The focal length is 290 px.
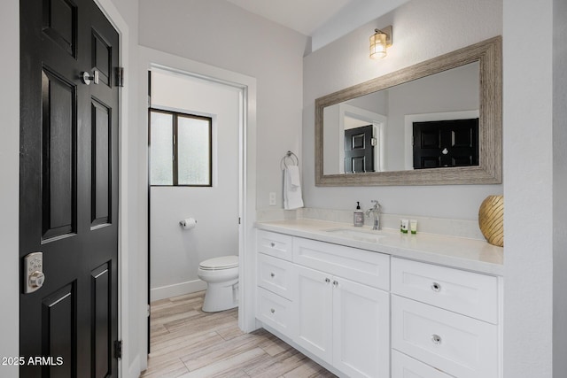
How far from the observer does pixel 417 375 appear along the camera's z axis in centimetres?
131

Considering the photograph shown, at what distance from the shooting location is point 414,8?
1.89m

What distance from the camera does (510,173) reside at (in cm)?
99

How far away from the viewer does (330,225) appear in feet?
7.61

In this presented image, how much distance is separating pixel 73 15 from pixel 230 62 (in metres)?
1.27

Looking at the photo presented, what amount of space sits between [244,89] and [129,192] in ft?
4.05

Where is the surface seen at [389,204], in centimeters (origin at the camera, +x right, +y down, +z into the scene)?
(76, 11, 205)

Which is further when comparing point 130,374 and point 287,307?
point 287,307

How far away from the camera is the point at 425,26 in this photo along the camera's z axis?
183 cm

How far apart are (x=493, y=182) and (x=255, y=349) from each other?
6.20 ft

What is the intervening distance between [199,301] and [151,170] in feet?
4.87

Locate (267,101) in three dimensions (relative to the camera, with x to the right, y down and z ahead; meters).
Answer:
(-0.14, -0.76, 2.48)

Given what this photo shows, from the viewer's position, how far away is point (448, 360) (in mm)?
1205

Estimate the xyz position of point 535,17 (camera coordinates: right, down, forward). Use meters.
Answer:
(0.81, -0.55, 0.92)

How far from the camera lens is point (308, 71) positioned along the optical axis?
268 cm

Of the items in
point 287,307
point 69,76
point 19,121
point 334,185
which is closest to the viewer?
point 19,121

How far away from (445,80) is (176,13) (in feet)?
6.08

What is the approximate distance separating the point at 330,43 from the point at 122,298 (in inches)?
96.0

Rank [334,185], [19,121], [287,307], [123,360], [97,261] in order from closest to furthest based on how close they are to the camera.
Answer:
[19,121] → [97,261] → [123,360] → [287,307] → [334,185]

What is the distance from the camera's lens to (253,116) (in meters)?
2.39

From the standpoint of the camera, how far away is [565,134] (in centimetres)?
95

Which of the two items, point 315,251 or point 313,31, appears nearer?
point 315,251
